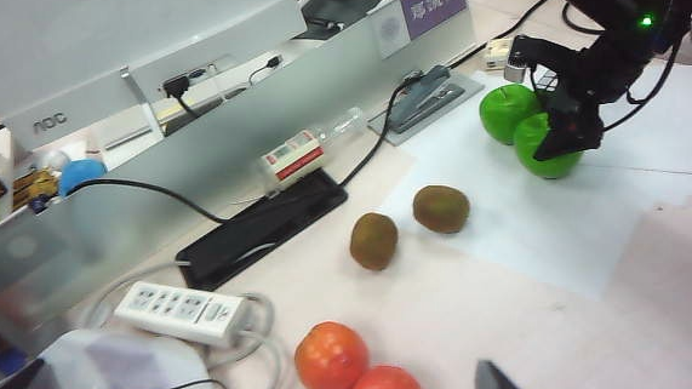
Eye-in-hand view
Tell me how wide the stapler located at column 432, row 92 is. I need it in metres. About 0.053 m
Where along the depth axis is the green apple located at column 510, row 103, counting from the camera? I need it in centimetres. About 74.2 cm
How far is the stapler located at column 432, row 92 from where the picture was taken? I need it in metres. About 0.881 m
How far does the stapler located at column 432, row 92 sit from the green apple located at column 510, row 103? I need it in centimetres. About 16.1 cm
